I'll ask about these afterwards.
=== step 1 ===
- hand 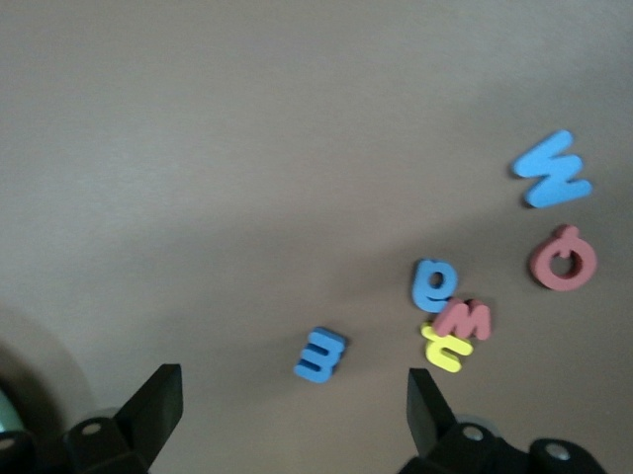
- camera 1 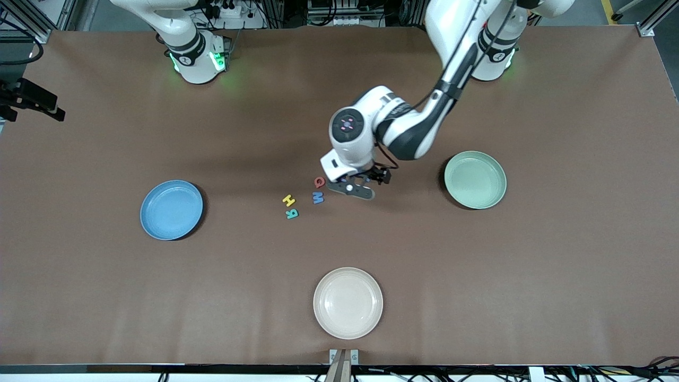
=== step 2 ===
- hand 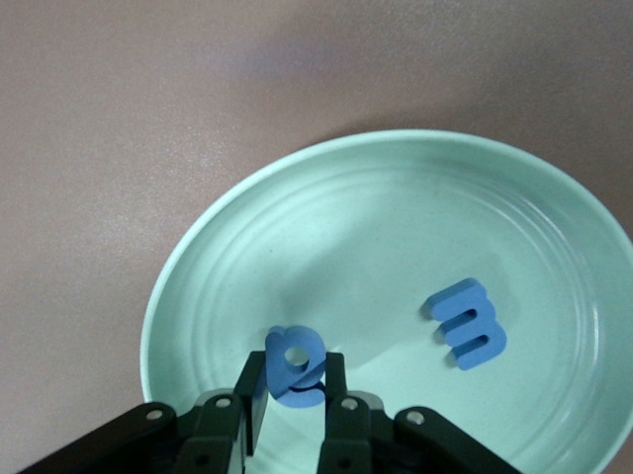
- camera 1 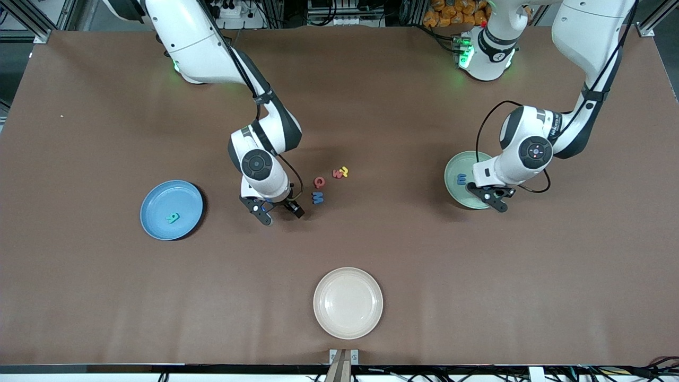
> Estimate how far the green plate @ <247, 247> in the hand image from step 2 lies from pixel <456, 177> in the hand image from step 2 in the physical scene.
3.4 inches
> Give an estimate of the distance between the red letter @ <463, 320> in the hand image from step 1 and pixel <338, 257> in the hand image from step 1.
3.3 inches
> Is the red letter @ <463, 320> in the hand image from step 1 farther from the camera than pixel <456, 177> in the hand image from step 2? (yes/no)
yes
